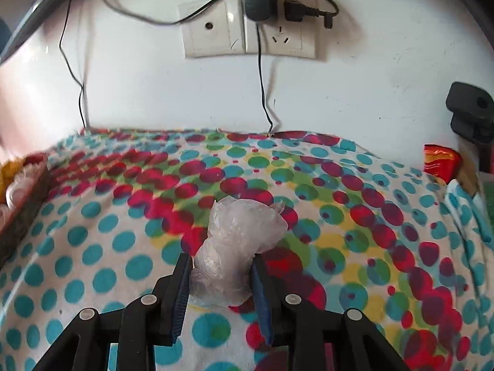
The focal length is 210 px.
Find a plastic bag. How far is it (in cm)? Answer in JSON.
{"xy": [242, 227], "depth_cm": 11.2}
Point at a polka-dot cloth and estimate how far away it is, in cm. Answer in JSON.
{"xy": [394, 246], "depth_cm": 13.6}
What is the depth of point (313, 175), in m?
0.210
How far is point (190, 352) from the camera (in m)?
0.107
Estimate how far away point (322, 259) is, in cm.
14.3
